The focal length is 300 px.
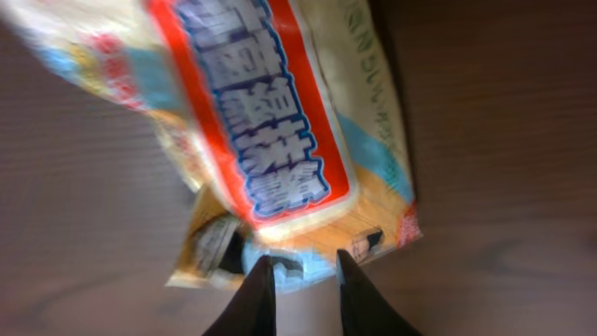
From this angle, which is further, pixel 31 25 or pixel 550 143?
pixel 550 143

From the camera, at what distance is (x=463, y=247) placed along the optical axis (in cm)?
21.5

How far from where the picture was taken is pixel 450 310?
0.841ft

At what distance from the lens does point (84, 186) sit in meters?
0.166

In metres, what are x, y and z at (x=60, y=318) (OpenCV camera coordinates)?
(-0.178, 0.115, 0.226)

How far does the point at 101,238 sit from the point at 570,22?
10.81 inches

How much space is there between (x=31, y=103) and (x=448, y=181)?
222mm

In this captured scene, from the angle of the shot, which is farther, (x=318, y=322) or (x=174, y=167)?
(x=318, y=322)

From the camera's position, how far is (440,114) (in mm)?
157

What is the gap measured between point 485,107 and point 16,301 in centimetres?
32.6

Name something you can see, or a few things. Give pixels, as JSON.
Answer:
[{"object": "snack bag", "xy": [271, 122]}]

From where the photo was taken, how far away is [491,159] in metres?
0.175

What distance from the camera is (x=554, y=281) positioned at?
0.244 metres

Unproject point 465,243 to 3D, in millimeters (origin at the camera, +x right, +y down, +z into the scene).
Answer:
(119, 54, 212)

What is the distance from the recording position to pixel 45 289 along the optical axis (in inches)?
8.19

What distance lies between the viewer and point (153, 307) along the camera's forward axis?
0.227 m

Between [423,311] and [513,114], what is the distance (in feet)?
0.583

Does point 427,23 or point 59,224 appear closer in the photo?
point 427,23
